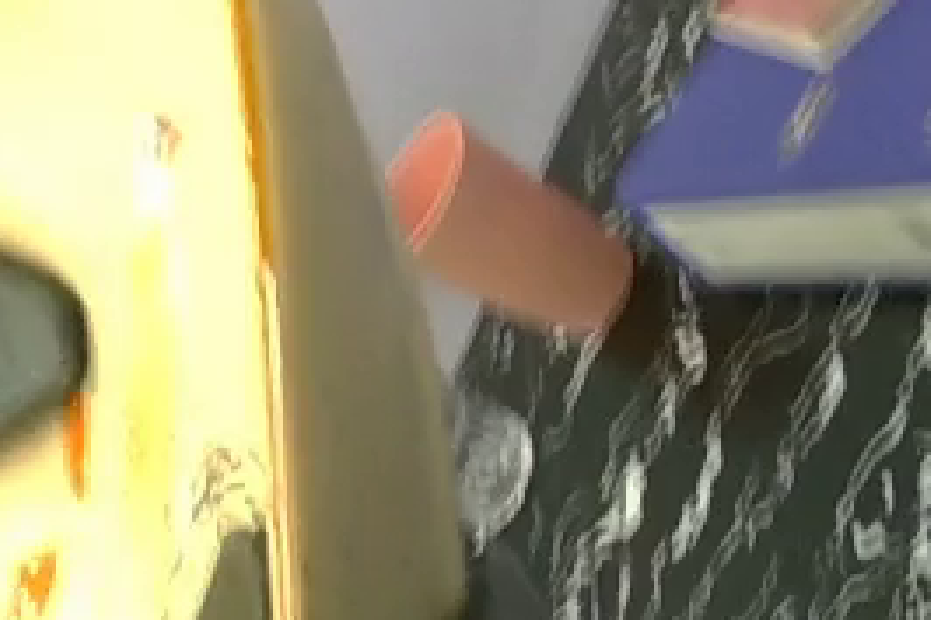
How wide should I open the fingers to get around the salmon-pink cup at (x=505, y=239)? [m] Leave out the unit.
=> 0.070
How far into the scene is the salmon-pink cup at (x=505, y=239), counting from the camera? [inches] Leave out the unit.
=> 27.9
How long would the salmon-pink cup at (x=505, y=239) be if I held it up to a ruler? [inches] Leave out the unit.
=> 5.7
